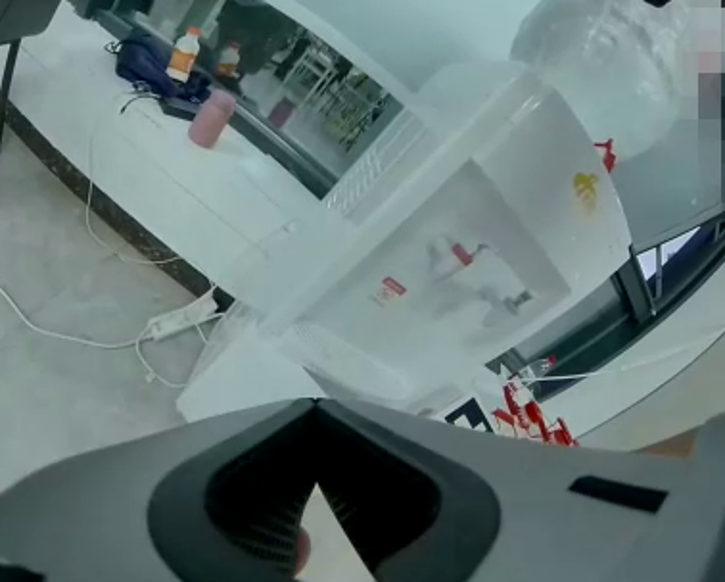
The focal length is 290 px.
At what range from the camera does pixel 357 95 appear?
0.832m

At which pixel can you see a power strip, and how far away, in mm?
[181,323], 665 mm

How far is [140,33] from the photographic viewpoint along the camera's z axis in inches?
18.90

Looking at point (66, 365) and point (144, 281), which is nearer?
point (66, 365)

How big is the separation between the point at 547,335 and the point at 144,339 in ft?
5.947

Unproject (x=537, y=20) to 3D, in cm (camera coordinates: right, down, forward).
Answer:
(23.8, -32.8, 25.2)

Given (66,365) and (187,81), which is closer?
(66,365)

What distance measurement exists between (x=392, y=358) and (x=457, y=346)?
3.94 inches

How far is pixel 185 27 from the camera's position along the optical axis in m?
0.681

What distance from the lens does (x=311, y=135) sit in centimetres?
93.3

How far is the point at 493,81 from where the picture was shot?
0.214m

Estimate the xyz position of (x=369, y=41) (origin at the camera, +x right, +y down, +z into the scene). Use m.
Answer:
(0.043, -0.724, 0.672)

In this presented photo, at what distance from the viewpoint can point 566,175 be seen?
24.6cm

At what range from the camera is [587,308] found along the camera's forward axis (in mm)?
1407

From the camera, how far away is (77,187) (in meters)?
0.583

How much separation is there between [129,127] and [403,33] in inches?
31.51

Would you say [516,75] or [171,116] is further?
[171,116]

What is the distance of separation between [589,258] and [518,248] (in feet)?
0.323
